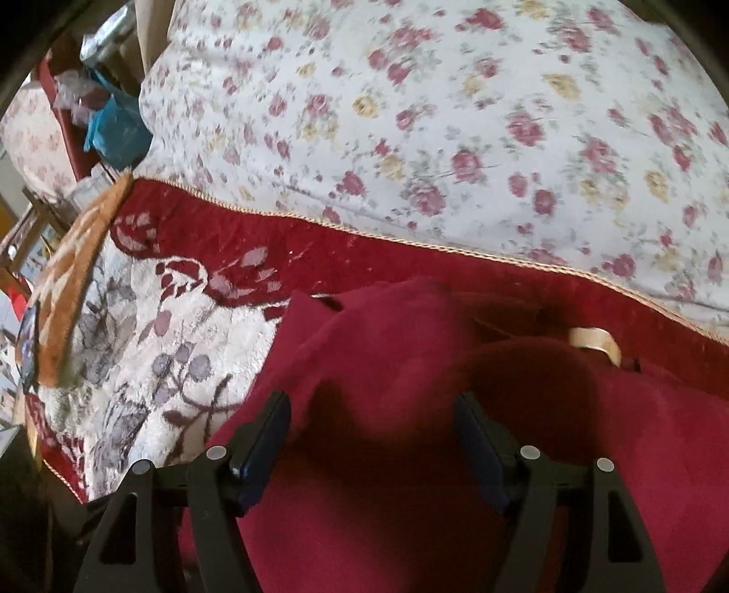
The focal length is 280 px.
What depth does the camera see the surface at 549,325 at in centimetres?
Answer:
16.0 cm.
Distance from camera to the surface at 369,276: does it exceed 50 cm?
Answer:
No.
distance camera the surface at 127,314
[centimetres]
Answer:
29.5 cm.
How distant is the surface at 127,314 from the surface at 244,497 in centimetres?
Answer:
38.9 cm.
From where this photo was taken, how far away is the surface at 244,497 in centimetres?
Answer:
6.4 cm.
depth check: the surface at 580,394 vs the surface at 451,105, which is farther
Answer:
The surface at 451,105.
distance from camera to the surface at 580,280 in centimetres?
Answer:
18.4 cm.
